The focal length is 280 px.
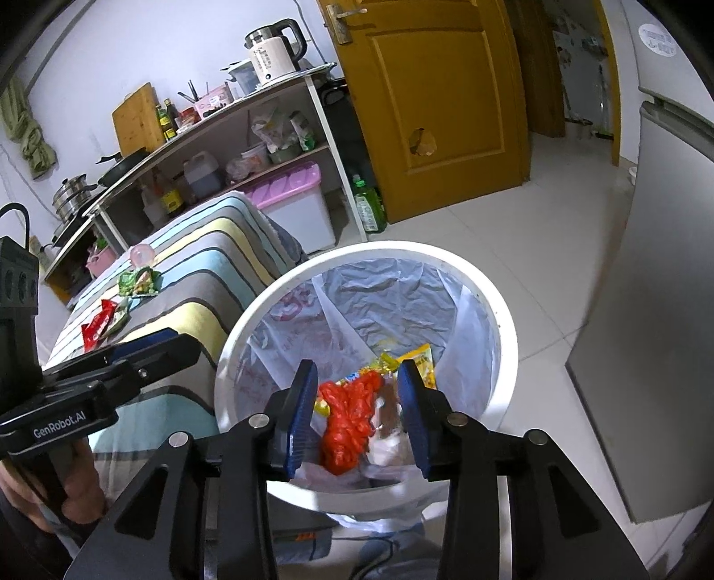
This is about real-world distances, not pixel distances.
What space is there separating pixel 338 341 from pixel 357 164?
958 mm

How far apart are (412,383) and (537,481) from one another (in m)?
0.06

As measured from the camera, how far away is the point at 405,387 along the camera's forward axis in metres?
0.10

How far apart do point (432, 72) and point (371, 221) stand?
2.269 feet

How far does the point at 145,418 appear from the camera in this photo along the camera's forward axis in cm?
14.4

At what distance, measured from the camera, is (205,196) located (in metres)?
1.11

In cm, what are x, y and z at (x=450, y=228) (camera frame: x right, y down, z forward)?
(38.9, -29.2, 105.2)

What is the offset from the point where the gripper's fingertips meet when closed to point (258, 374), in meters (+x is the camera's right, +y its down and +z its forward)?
(-0.095, 0.036, 0.119)

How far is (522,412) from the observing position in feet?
1.67

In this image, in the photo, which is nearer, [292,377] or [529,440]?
[529,440]

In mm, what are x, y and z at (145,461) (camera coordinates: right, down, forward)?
(-138, 106, 117)

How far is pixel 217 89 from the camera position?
73.5cm

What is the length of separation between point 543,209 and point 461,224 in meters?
0.43

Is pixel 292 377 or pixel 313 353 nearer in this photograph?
pixel 292 377

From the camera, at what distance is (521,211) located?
1016 mm

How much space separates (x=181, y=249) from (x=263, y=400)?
26.1 cm

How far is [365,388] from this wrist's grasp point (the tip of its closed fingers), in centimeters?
17.8

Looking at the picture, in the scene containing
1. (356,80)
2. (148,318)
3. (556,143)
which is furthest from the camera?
(556,143)

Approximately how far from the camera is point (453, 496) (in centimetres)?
5.1

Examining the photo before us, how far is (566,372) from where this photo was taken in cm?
52.5

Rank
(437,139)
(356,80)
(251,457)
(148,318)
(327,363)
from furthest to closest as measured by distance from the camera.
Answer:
1. (437,139)
2. (356,80)
3. (327,363)
4. (148,318)
5. (251,457)

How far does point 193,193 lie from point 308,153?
60.3 cm

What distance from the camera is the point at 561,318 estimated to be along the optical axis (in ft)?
2.08

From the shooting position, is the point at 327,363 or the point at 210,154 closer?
the point at 327,363

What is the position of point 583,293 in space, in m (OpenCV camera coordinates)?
(0.729, -0.020, 0.655)

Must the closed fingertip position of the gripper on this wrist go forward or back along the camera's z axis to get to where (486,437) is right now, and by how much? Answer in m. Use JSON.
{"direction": "back", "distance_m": 0.063}

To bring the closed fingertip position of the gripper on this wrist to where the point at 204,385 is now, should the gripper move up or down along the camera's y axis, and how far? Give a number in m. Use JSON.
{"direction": "down", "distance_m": 0.032}
